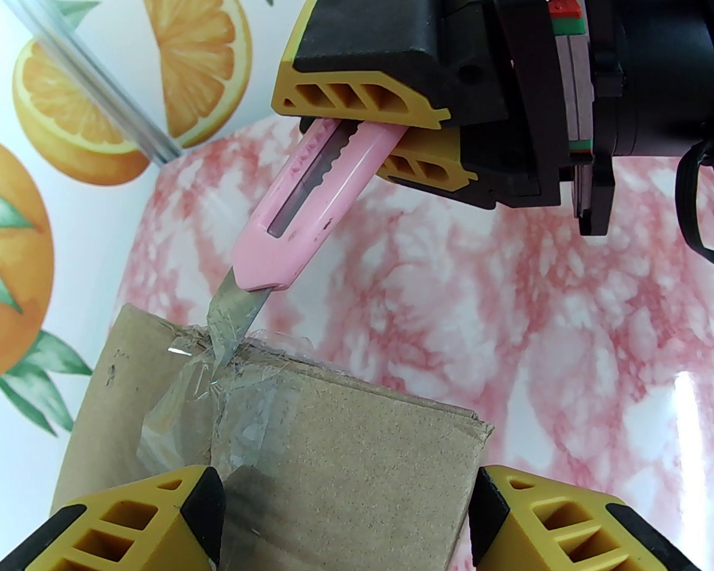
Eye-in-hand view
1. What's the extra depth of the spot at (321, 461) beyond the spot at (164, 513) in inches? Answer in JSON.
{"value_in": 1.0}
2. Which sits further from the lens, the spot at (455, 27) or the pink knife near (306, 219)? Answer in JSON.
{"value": "pink knife near (306, 219)"}
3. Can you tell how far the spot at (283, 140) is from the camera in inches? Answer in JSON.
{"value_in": 17.3}
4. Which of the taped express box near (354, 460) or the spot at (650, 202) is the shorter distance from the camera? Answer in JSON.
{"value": "taped express box near (354, 460)"}
